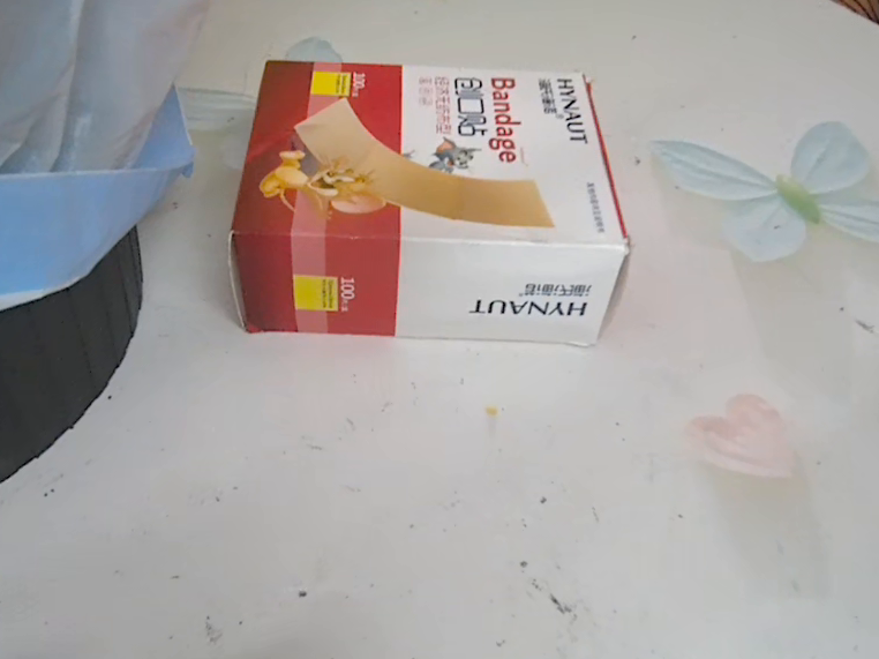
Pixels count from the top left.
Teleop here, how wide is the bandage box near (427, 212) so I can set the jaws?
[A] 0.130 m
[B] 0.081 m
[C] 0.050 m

A

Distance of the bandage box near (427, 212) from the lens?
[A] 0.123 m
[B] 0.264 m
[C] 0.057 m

B

